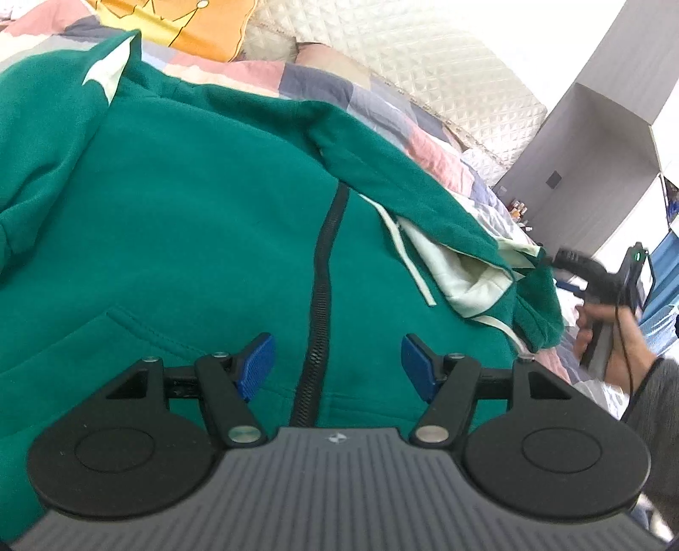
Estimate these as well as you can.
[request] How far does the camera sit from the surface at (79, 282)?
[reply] 0.137 m
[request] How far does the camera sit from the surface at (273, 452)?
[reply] 0.055 m
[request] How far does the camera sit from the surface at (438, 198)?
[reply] 0.381 m
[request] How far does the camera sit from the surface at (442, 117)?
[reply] 1.050 m
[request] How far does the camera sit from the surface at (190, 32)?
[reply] 0.567 m
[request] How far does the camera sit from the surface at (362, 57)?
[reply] 0.874 m
